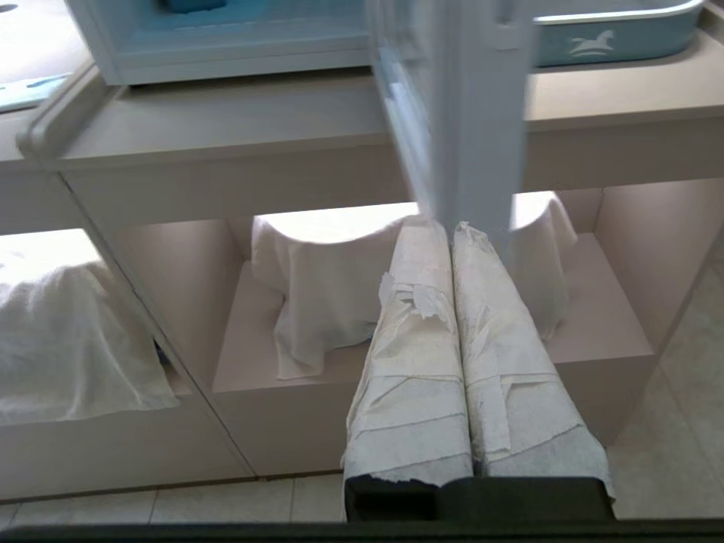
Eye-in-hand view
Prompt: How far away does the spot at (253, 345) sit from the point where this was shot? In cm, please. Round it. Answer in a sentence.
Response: In camera coordinates, the spot at (253, 345) has a depth of 96 cm.

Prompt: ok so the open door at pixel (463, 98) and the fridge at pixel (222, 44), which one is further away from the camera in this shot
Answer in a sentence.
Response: In terms of distance to the camera, between the open door at pixel (463, 98) and the fridge at pixel (222, 44) the larger belongs to the fridge.

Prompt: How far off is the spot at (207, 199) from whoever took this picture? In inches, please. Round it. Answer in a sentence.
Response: From the lens, the spot at (207, 199) is about 23 in away.

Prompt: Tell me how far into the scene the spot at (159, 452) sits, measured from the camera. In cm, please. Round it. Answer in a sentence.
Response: From the viewpoint of this photo, the spot at (159, 452) is 105 cm away.

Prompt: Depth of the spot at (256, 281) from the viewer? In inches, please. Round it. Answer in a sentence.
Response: The z-distance from the camera to the spot at (256, 281) is 42 in.

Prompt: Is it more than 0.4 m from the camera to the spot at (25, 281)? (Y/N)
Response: Y.

